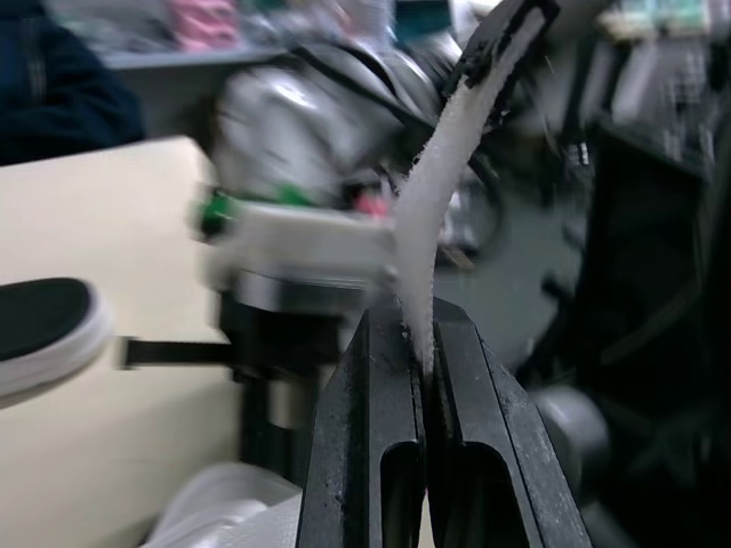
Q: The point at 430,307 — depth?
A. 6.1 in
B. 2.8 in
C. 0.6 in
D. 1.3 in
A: B.
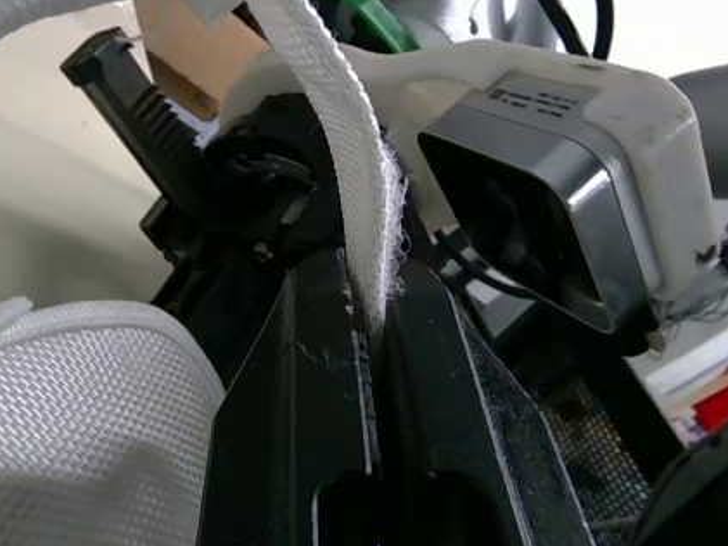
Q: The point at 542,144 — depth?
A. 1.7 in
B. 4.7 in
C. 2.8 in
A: B.
